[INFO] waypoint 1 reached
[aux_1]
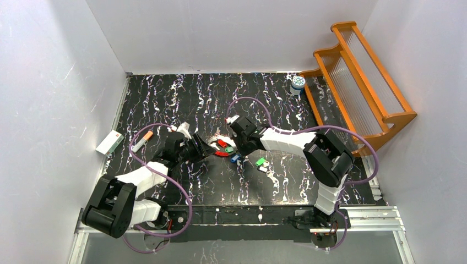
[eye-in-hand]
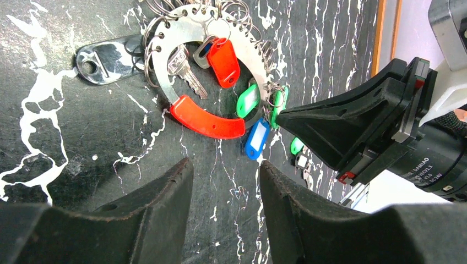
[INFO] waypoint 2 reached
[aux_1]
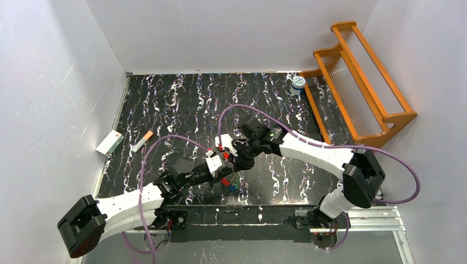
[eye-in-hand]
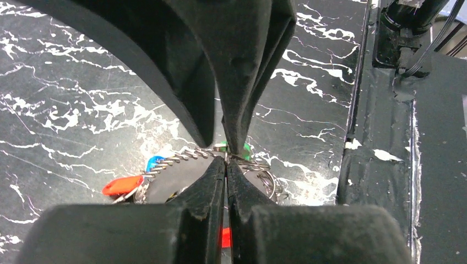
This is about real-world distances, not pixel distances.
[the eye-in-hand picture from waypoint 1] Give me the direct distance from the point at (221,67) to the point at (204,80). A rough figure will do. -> Close to 17 millimetres.
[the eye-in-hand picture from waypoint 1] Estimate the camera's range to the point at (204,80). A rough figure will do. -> Roughly 189 millimetres from the viewpoint.
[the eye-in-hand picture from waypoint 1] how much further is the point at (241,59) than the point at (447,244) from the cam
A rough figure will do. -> It's 168 millimetres deeper.
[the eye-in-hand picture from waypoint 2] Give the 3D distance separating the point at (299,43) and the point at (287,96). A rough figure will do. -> 98 millimetres
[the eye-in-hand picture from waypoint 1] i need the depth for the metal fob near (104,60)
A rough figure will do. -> Depth: 133 millimetres.
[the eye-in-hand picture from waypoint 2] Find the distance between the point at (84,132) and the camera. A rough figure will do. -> 281 millimetres.
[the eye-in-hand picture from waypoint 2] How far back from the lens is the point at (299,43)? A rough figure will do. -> Approximately 341 millimetres.
